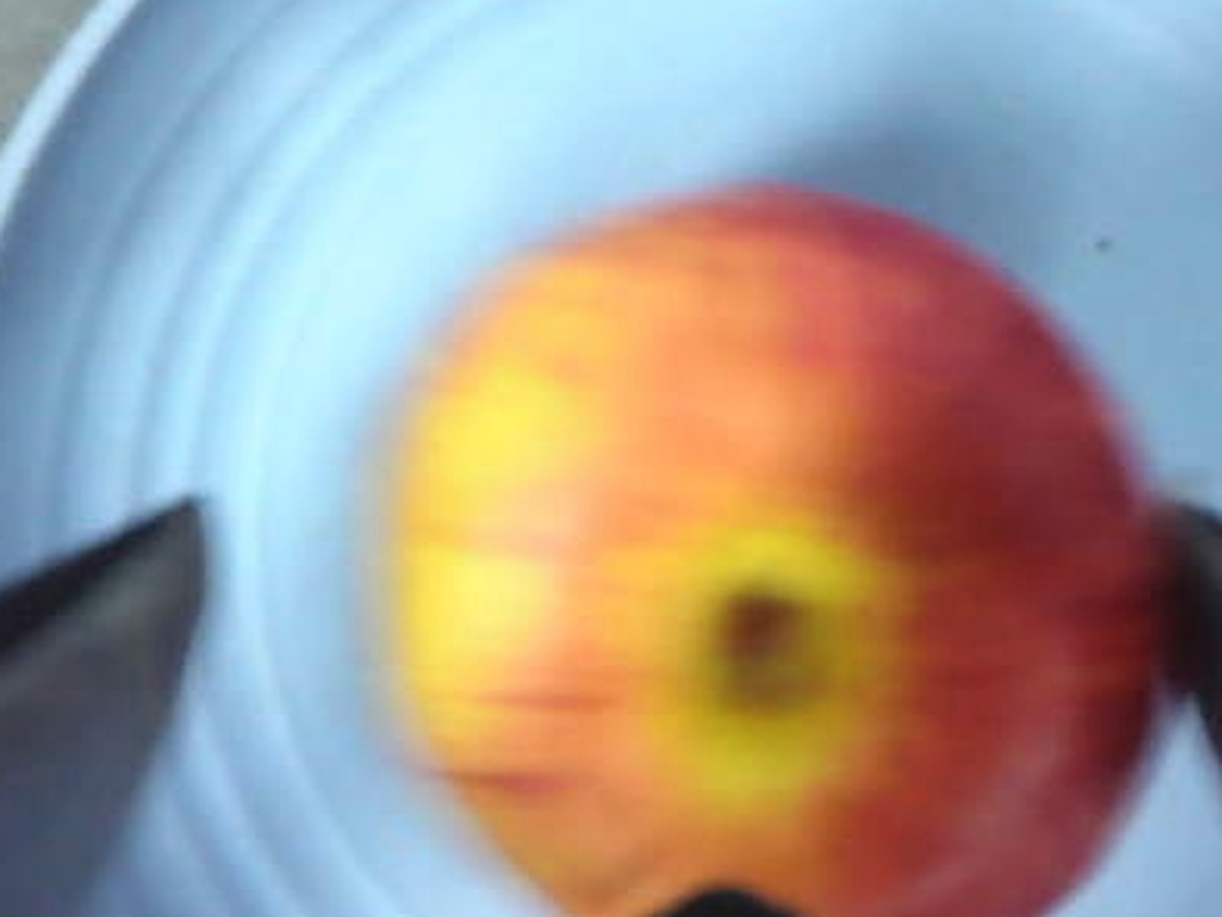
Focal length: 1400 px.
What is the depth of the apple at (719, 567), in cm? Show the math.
True size ~ 6.5 cm
Edges: (392, 494), (1157, 666)
Size in the image = sqrt((1157 - 392)**2 + (666 - 494)**2) = 784 px
Depth = focal length * true size / size in the image = 1400 * 6.5 / 784 = 11.6 cm
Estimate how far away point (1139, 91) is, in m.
0.184
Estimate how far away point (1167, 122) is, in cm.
18.5
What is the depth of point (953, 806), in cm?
10.9
